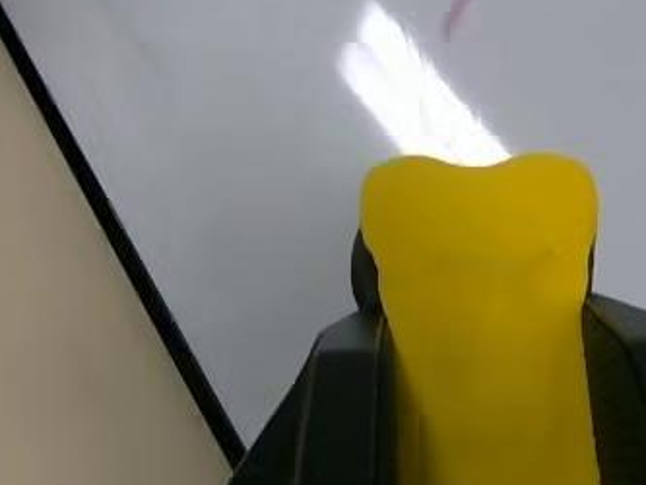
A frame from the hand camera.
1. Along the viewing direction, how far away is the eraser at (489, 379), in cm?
8.8
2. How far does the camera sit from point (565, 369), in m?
0.088
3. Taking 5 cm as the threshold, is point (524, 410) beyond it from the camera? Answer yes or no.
yes
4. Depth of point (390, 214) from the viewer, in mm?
99
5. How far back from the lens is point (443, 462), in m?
0.084
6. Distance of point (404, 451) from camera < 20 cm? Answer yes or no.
yes
